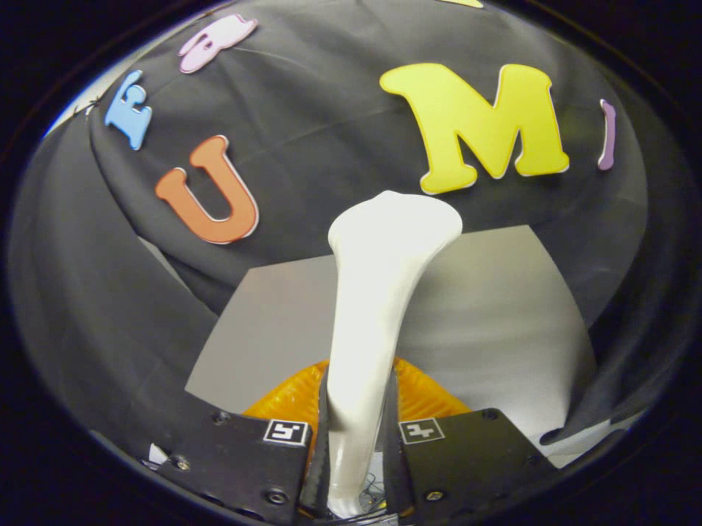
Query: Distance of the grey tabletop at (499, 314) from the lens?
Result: Estimated at 0.190 metres.
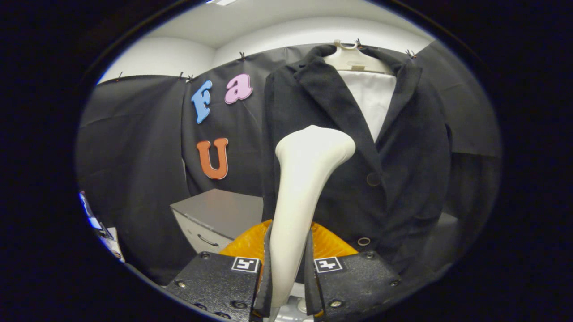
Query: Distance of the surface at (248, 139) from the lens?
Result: Estimated at 0.769 metres.
